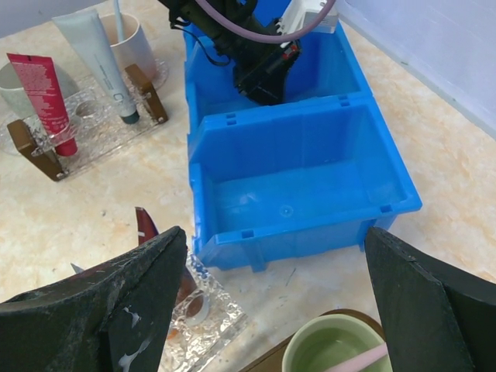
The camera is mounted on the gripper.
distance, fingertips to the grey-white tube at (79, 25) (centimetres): 40
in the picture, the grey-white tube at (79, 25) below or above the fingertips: above
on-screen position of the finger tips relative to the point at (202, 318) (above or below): above
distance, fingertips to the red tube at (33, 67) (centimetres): 42
